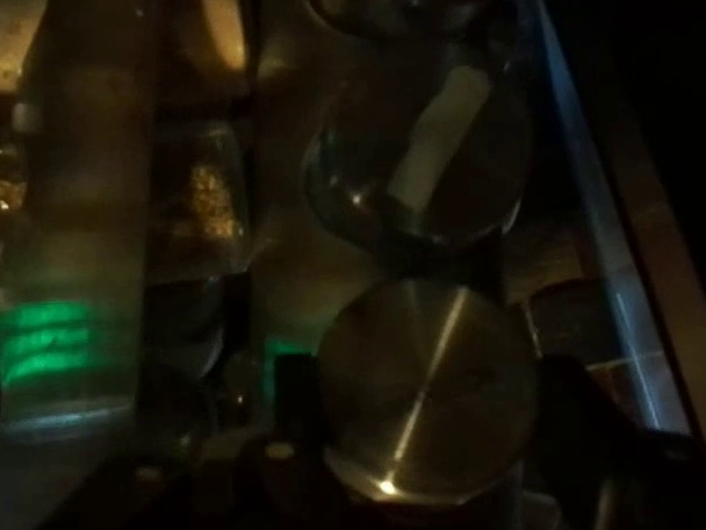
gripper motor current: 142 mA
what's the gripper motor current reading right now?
the gripper motor current is 142 mA.
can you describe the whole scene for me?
it's a dark, blurry view of several shiny containers packed close together, some of them see-through. a round metallic lid with a bright streak of light across it sits near the bottom, and another round top with a pale strip on it is above. there's a green glow on the left and a bluish-lit edge running down the right.
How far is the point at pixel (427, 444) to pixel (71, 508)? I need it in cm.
About 7.4 cm
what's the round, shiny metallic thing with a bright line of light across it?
looks like a metal lid
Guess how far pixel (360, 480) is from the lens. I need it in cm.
About 15.8 cm
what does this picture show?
a dimly lit close-up of shiny jars or containers with round tops, with a green glow off to the left.
